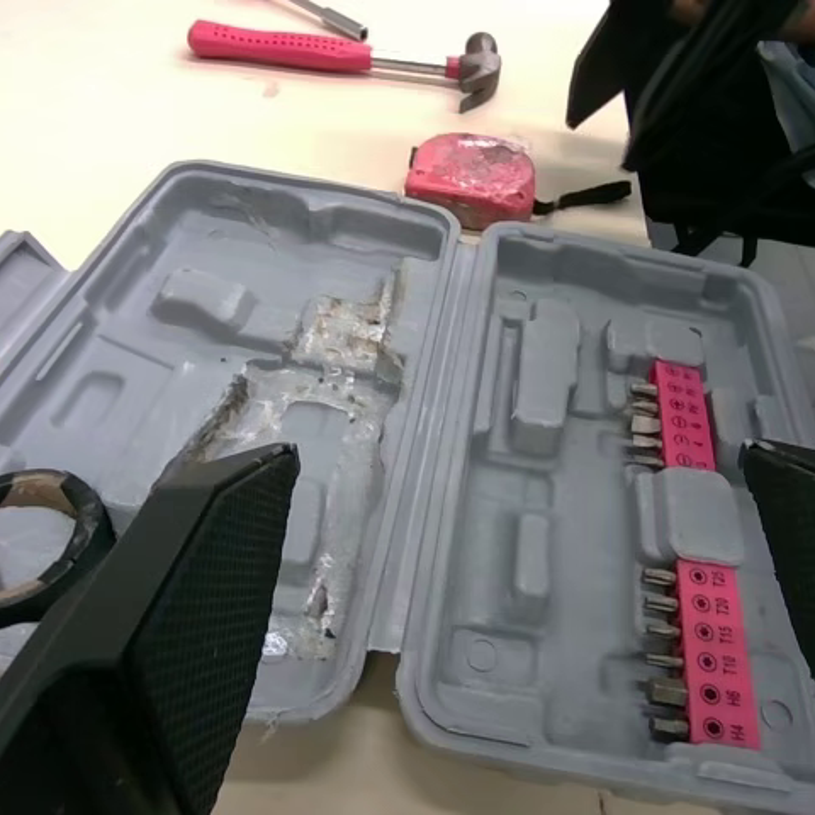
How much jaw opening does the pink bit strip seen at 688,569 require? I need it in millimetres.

16 mm

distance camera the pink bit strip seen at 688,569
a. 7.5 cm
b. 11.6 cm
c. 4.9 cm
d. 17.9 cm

d. 17.9 cm

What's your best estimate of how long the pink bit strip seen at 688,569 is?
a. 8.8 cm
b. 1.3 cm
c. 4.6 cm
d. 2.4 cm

c. 4.6 cm

